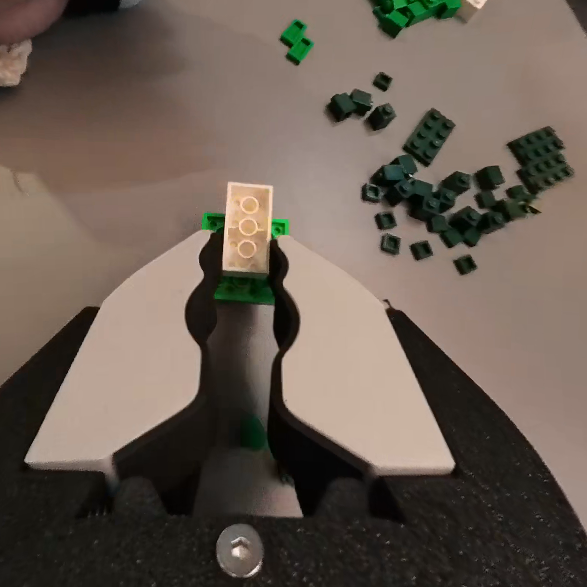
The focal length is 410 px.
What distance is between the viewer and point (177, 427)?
6.7 centimetres

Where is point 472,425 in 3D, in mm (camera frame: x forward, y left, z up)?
(75, -29, -22)

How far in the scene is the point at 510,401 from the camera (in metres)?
0.193

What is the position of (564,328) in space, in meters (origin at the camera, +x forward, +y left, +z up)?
(0.213, -0.125, -0.015)

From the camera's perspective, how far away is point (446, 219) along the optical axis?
20.6 centimetres

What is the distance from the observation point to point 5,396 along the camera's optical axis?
0.222 ft

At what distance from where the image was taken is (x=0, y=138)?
0.473ft

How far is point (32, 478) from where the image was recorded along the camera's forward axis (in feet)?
0.190

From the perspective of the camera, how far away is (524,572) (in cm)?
5.8

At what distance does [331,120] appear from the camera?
19.9 cm

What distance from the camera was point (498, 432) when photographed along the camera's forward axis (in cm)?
7.4

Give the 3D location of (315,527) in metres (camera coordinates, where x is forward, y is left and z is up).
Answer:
(0.054, -0.002, -0.029)
